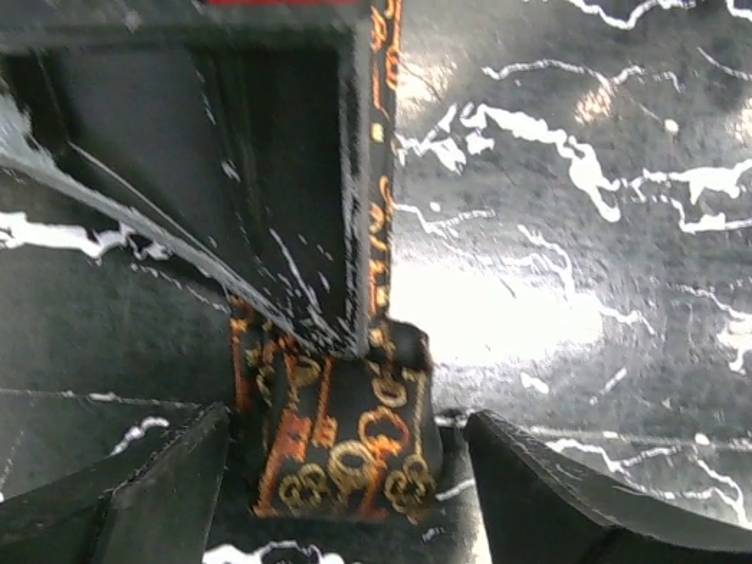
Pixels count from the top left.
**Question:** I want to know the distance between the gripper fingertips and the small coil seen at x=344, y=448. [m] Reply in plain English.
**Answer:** The gap from the gripper tips to the small coil seen at x=344, y=448 is around 0.022 m.

